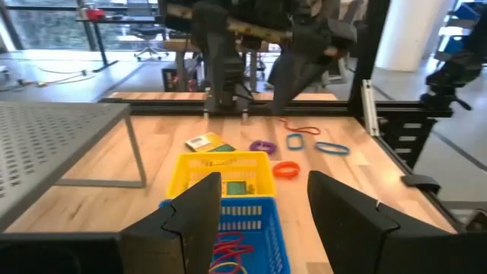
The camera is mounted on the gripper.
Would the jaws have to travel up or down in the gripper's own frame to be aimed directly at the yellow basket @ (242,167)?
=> down
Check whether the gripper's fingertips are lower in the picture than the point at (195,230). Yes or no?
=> no
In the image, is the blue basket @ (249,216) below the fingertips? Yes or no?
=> yes
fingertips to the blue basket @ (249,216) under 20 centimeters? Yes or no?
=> no
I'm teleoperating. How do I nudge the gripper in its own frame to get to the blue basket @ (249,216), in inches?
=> 0.2 to the left, 6.4 down, 7.4 forward
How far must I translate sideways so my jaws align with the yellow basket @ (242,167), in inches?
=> 0.6 to the left
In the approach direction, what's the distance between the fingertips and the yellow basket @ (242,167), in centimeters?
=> 29.8
